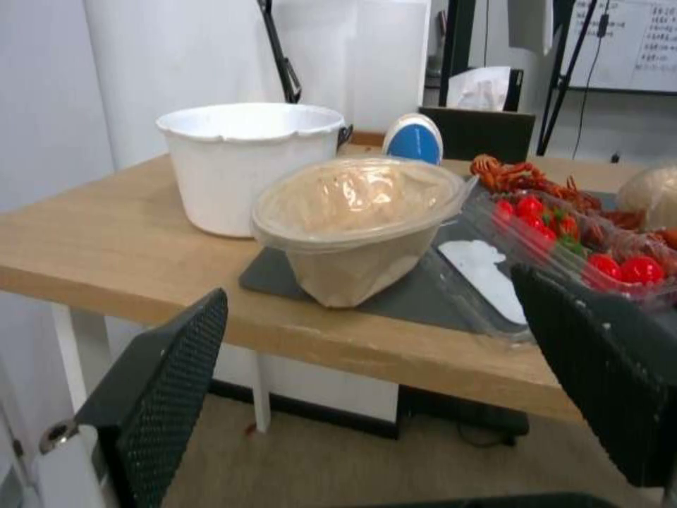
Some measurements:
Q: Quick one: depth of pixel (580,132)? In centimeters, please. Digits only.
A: 247
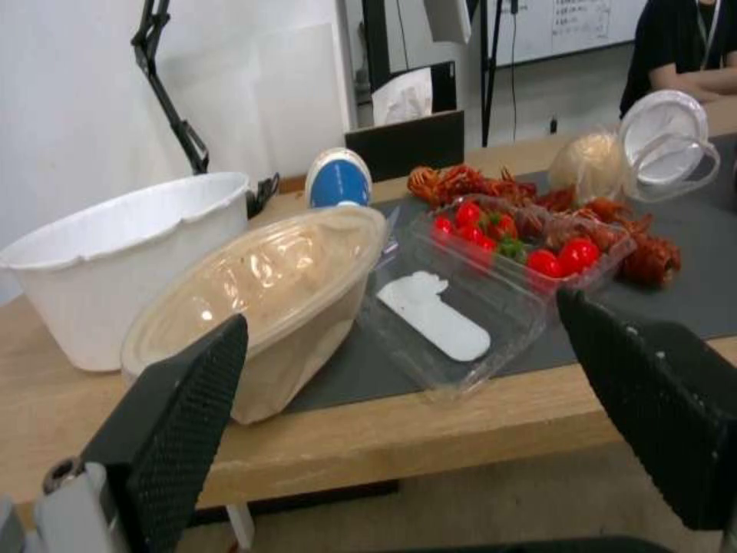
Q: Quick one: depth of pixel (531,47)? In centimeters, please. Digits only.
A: 240
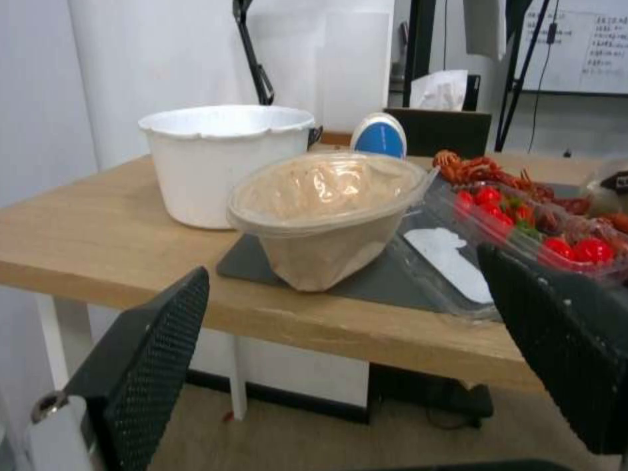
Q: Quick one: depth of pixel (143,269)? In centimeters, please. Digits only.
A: 32
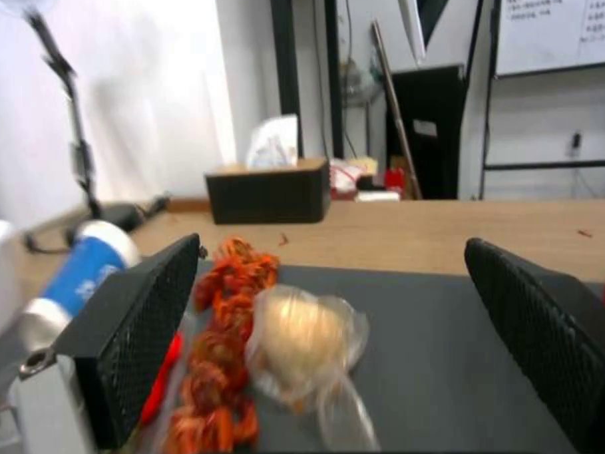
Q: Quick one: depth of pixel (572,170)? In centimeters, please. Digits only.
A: 223
